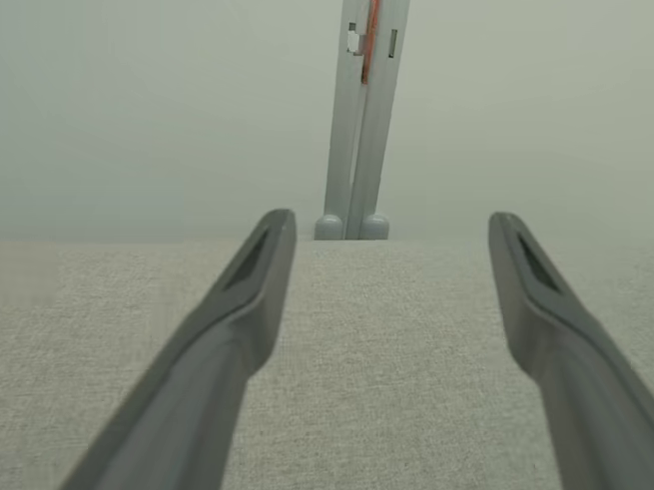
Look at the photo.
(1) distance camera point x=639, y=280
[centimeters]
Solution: That's 36.5 cm.
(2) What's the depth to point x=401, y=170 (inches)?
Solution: I'd say 26.8 in.
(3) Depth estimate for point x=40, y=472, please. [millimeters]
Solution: I'd estimate 205 mm.
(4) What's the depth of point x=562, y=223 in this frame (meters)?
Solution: I'd say 0.769 m.
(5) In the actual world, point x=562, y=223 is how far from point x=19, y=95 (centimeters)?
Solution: The distance is about 77.7 cm.
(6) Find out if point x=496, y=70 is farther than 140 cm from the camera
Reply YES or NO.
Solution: NO
